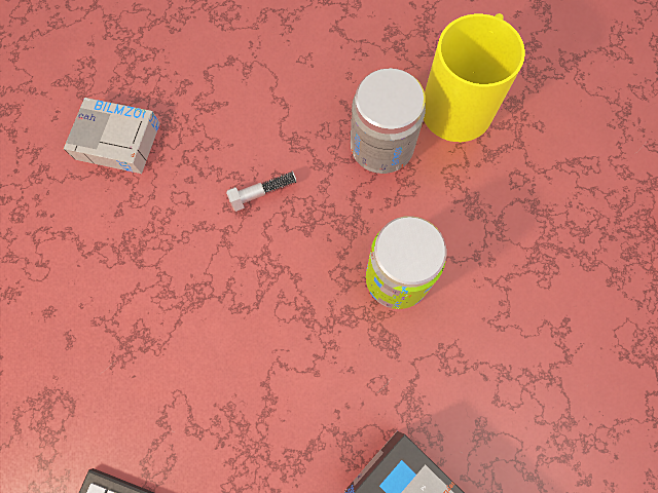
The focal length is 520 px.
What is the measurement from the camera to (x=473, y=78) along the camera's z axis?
0.64 meters

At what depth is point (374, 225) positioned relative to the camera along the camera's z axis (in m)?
0.60

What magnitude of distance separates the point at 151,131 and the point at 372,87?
0.28 meters

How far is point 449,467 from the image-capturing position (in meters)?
0.53

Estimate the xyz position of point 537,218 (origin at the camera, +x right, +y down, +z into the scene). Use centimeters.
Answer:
(23.9, -3.2, 60.1)

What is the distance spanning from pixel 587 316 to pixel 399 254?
247 millimetres

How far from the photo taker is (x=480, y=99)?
54.3 cm

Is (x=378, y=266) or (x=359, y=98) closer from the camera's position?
(x=378, y=266)

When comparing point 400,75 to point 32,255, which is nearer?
point 400,75

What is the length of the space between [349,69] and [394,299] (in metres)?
0.31

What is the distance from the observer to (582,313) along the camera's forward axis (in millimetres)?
568

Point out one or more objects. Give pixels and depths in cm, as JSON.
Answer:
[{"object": "box", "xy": [112, 135], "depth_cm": 60.9}, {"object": "jar", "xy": [405, 262], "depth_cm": 46.9}, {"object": "bolt", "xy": [258, 190], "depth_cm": 59.6}]

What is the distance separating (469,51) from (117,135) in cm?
41.8

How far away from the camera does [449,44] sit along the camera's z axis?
0.58m

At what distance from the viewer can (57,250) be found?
60.0cm

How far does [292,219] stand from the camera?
1.988 ft

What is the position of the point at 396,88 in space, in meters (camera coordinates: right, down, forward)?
(0.068, -0.160, 0.532)

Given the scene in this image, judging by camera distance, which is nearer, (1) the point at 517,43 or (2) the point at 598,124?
(1) the point at 517,43
